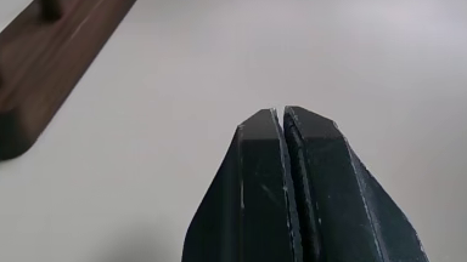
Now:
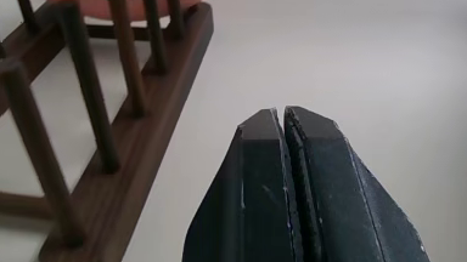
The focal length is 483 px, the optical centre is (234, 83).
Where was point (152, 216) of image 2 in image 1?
[94, 79]
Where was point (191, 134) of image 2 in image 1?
[156, 4]
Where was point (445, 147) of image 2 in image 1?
[444, 55]
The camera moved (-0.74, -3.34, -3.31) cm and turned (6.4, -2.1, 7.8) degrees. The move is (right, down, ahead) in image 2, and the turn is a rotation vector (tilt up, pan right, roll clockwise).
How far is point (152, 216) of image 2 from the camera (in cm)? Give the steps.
In image 1: (94, 79)
Lens distortion: small
Corrected for the turn = (94, 79) rotated by (-6.4, 2.1, -7.8) degrees = (116, 151)
Disparity in y = 151 - 216 = -65 px
Pixels from centre = 151 - 83 = 68 px
Depth = (focal length * move down - pixels from centre * move ahead) / disparity = (483 * (-3.34) - 68 * (-3.31)) / (-65) = (-1613.22 - (-225.08)) / (-65) = -1388.14 / (-65) = 21.4 cm
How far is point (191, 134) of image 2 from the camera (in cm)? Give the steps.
In image 1: (156, 4)
Lens distortion: small
Corrected for the turn = (156, 4) rotated by (-6.4, 2.1, -7.8) degrees = (169, 69)
Disparity in y = 69 - 134 = -65 px
Pixels from centre = 69 - 83 = -14 px
Depth = (focal length * move down - pixels from centre * move ahead) / disparity = (483 * (-3.34) - (-14) * (-3.31)) / (-65) = (-1613.22 - 46.34) / (-65) = -1659.56 / (-65) = 25.5 cm
